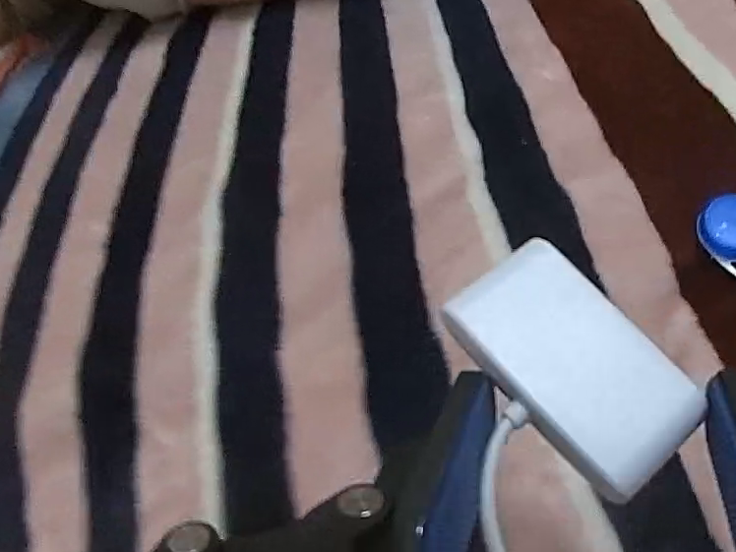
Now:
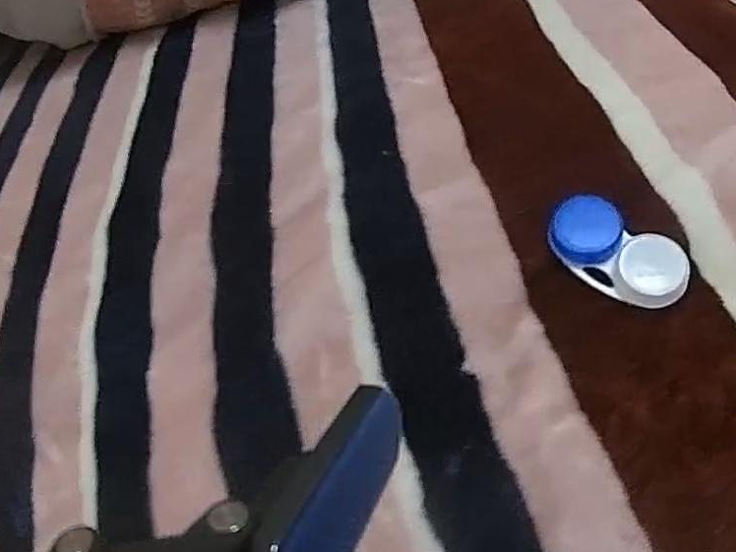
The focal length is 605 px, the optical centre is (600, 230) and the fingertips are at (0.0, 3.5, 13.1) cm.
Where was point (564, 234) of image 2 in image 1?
[713, 230]
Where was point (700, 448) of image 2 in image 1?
out of view
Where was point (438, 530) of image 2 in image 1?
[610, 511]
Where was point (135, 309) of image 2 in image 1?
[259, 286]
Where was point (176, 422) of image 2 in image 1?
[319, 405]
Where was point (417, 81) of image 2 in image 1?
[544, 73]
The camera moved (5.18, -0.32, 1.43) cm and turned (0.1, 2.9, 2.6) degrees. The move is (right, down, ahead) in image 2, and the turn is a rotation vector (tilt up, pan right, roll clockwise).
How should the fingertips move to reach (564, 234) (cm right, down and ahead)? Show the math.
Match in image 1: (713, 230)
Lens distortion: small
Without the rotation = (713, 230) rotated by (-0.1, -2.9, -2.6) degrees = (681, 227)
Shift in x = 681 - 564 = 117 px
Pixels from centre = 681 - 600 = 81 px
Depth = (focal length * move right - pixels from centre * move ahead) / shift = (605 * 5.18 - 81 * 1.43) / 117 = (3133.9 - 115.83) / 117 = 3018.07 / 117 = 25.8 cm
Right of the camera = (x - centre x) * depth / focal length = (564 - 600) * 25.8 / 605 = -1.5 cm
Down from the camera = (y - centre y) * depth / focal length = (234 - 230) * 25.8 / 605 = 0.2 cm
Offset = (right, down, depth) - fingertips = (-1.5, 0.2, 25.8) - (0.0, 3.5, 13.1) = (-1.5, -3.3, 12.7) cm
Would closing now pinch that exact spot? no
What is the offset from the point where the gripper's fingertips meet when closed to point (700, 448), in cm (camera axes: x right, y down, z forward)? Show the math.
Match in image 1: out of view, so can't triangulate
Depth by eye ~ 21.0 cm
Right of the camera ~ 3.7 cm
Down from the camera ~ 8.0 cm
Offset = (right, down, depth) - fingertips = (3.7, 8.0, 21.0) - (0.0, 3.5, 13.1) = (3.7, 4.5, 7.9) cm
Would closing now pinch that exact spot? no
